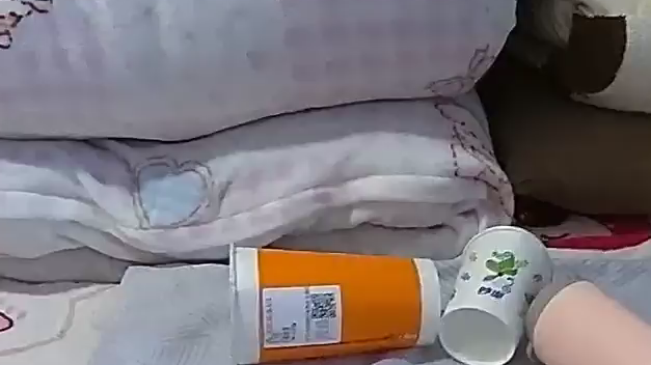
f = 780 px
Q1. A robot computes the horizontal offset from the pink cup at x=594, y=344 to the orange paper cup at x=300, y=306 in image pixels, with x increasing rightward. Is that offset positive or negative?
A) negative B) positive
A1. A

Q2. A tool is carried from the pink cup at x=594, y=344 straight over to the orange paper cup at x=300, y=306. Does it head right or left in the picture?
A) right B) left
A2. B

